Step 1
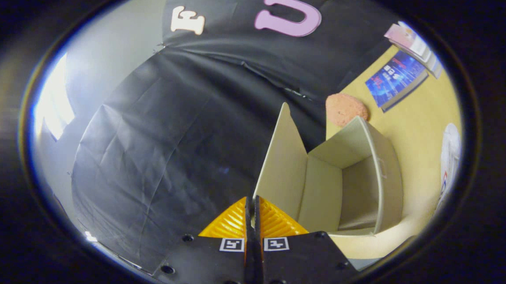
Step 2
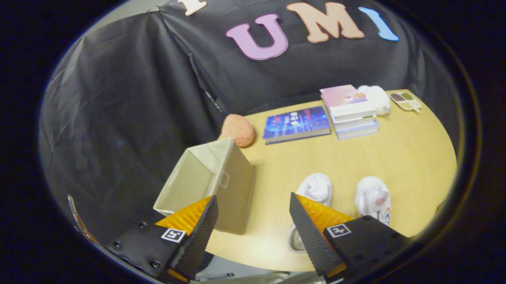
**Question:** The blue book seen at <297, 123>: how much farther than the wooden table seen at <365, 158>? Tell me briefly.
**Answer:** By about 211 mm.

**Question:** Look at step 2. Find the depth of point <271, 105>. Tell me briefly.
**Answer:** Roughly 881 mm from the viewpoint.

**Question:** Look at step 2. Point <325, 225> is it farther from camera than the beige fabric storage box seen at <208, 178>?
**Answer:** no

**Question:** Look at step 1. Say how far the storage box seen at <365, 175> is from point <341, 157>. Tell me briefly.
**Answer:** Around 92 mm, point to point.

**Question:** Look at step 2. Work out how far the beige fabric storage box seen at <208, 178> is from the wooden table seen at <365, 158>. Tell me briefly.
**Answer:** Around 519 mm, point to point.

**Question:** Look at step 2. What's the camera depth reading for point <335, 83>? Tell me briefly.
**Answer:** About 655 mm.

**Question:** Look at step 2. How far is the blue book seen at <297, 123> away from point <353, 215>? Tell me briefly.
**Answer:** approx 412 mm

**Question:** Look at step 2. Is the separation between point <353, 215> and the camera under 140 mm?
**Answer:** no

